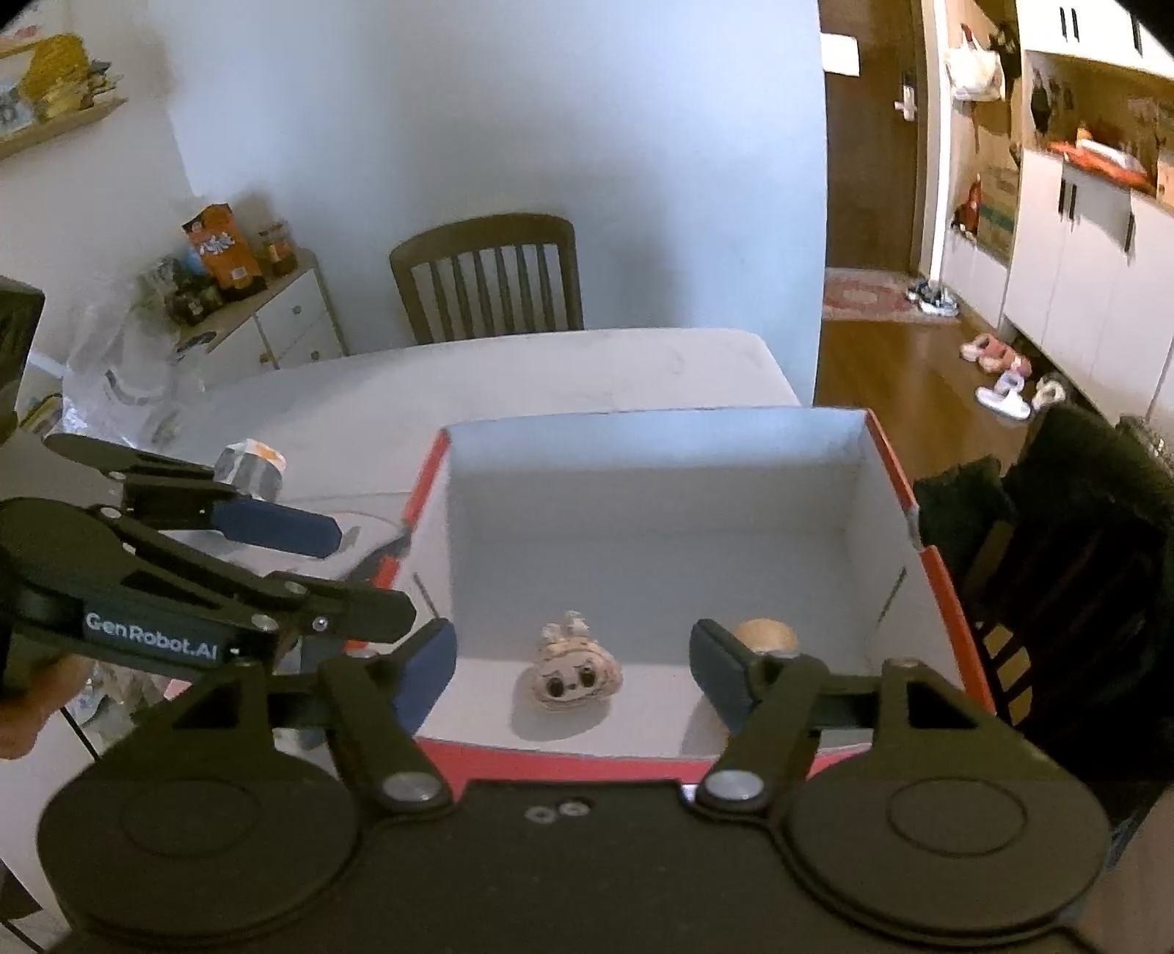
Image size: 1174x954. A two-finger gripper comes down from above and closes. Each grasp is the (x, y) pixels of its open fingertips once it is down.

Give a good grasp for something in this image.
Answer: [[527, 648], [641, 696]]

